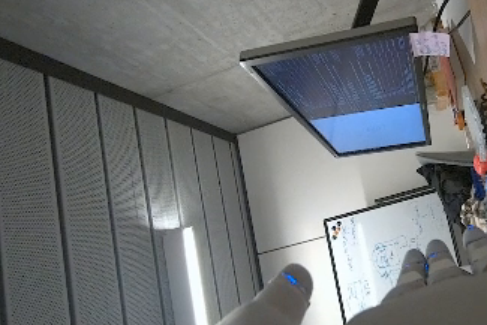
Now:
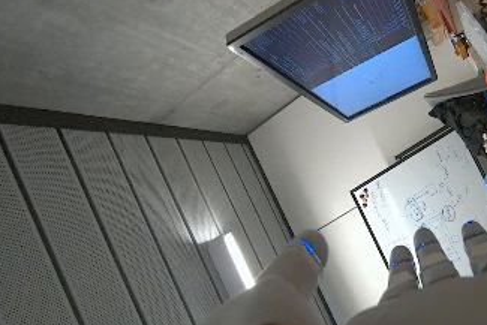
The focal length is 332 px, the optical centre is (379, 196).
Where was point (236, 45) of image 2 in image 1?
[248, 64]
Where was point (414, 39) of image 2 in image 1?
[416, 106]
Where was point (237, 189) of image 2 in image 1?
[211, 185]
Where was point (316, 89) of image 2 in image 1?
[315, 121]
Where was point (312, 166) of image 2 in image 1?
[293, 184]
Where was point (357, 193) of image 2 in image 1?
[330, 224]
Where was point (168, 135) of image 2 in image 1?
[157, 113]
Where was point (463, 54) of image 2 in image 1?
[461, 126]
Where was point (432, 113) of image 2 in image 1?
[420, 170]
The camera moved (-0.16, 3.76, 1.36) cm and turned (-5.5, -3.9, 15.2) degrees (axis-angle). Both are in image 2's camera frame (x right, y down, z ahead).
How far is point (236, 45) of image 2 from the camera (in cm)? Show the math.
Same point in image 1: (248, 64)
Lens distortion: small, but non-square pixels can throw off triangulation
Estimated depth ≈ 68.1 cm
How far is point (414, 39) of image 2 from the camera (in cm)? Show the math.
Same point in image 1: (416, 106)
Lens distortion: small, but non-square pixels can throw off triangulation
Estimated depth ≈ 90.1 cm
